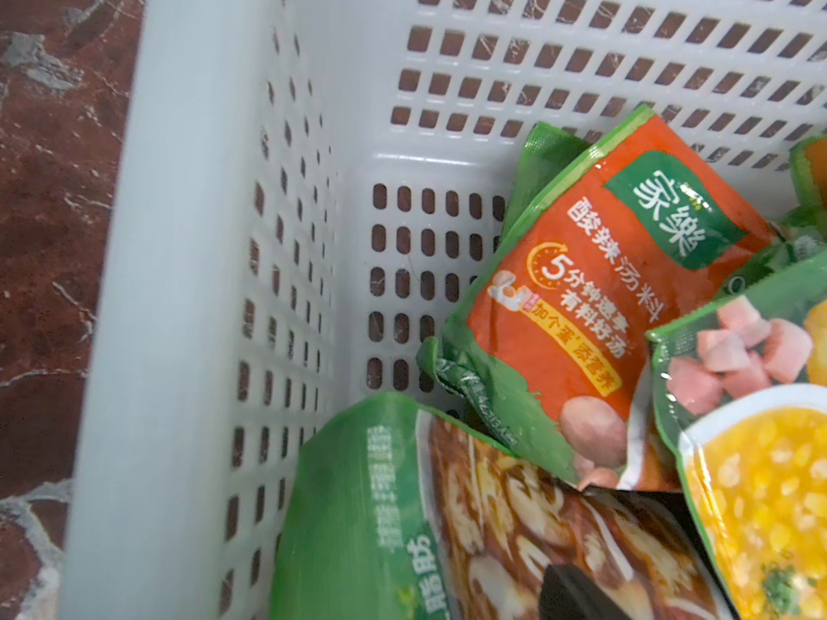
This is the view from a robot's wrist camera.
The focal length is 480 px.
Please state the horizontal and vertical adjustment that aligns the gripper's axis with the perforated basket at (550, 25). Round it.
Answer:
Right: 0.06 m, up: 0.10 m.
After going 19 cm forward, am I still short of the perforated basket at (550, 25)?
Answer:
No.
